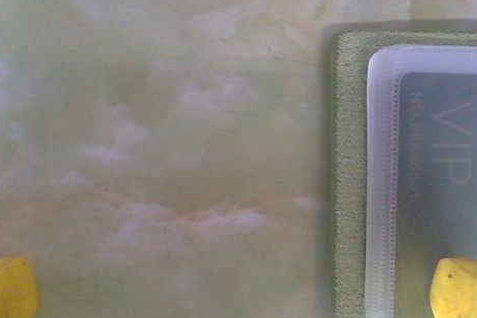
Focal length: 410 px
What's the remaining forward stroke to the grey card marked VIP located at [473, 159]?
1.4 centimetres

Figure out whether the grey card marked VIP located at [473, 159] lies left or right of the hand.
right

